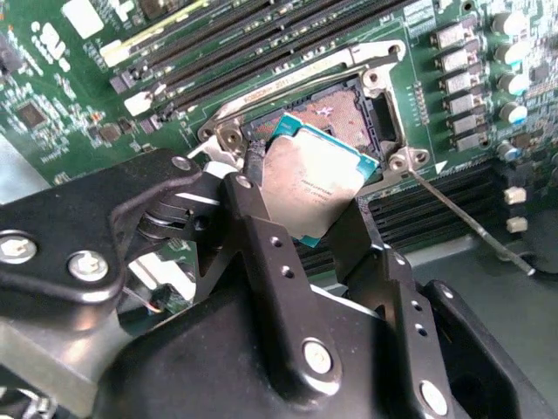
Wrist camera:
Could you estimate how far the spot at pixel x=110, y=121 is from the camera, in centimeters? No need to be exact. 17 cm
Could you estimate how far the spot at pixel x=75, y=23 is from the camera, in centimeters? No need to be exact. 14 cm
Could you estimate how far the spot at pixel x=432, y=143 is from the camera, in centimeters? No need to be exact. 17 cm
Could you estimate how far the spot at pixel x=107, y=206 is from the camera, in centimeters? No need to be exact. 7 cm
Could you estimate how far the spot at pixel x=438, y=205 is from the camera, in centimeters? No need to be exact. 19 cm
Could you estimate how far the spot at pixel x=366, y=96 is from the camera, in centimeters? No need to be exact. 16 cm
